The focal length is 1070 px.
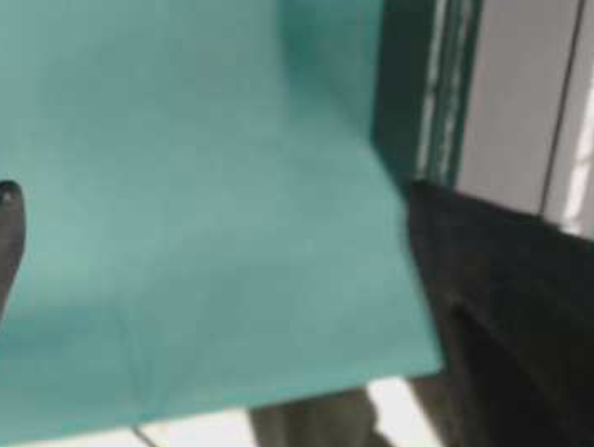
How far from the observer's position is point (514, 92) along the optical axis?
330mm

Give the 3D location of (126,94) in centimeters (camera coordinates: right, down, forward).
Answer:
(-6.5, -4.9, 40.0)

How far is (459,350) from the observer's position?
144mm

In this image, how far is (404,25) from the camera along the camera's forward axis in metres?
0.384

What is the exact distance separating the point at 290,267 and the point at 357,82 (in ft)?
0.295

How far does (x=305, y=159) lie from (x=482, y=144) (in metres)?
0.113

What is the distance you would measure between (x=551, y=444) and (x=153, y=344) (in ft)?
1.156

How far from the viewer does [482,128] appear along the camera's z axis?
335mm

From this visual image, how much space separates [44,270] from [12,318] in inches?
1.09

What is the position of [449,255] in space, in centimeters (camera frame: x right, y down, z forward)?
(2.0, 0.4, 14.4)

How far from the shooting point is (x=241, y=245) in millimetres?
454

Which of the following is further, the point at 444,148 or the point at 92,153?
the point at 92,153

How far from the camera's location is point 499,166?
0.344m

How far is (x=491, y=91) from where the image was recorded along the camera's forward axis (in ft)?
1.076

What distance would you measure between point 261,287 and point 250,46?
0.116m

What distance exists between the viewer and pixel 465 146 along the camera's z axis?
0.337 metres

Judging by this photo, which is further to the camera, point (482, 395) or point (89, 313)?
point (89, 313)

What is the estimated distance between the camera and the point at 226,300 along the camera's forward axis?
18.43 inches

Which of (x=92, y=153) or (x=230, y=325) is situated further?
(x=230, y=325)

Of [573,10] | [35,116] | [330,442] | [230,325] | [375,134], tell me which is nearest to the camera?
[573,10]

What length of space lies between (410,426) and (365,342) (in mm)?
578

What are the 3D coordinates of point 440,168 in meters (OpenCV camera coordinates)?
(0.047, -0.018, 0.357)

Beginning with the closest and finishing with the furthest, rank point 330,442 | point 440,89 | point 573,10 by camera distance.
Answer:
point 573,10 → point 440,89 → point 330,442
